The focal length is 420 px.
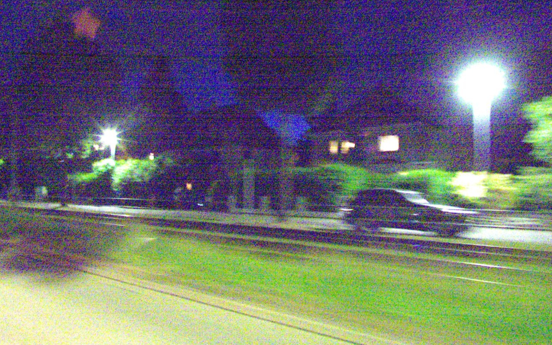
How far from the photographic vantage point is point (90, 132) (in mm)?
29858

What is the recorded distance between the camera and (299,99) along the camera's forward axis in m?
16.9

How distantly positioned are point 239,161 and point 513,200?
89.1 ft

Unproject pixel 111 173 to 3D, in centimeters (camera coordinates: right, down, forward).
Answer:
(-1478, 5, 3674)

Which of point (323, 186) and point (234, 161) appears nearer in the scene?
point (323, 186)

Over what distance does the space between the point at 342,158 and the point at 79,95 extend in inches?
715

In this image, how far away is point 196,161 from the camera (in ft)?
129

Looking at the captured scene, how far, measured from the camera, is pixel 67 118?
26657mm

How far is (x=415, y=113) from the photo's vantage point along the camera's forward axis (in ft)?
115

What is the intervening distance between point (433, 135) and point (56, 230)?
1144 inches

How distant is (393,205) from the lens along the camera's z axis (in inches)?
595

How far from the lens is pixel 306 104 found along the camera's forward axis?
693 inches

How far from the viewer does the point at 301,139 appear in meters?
66.5

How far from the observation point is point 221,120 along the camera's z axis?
47.5m

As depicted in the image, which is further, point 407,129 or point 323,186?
point 407,129

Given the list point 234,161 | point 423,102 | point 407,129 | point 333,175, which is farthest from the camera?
point 234,161

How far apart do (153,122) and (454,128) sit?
34727mm

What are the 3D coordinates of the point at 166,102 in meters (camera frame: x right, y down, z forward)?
(-13.71, -8.53, 51.46)

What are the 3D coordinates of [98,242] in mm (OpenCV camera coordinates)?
(-3808, 1449, 8677)

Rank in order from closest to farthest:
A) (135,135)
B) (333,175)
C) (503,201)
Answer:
(503,201) < (333,175) < (135,135)

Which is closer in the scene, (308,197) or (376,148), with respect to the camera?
(308,197)

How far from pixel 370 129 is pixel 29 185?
4623cm

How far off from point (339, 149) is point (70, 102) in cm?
2060
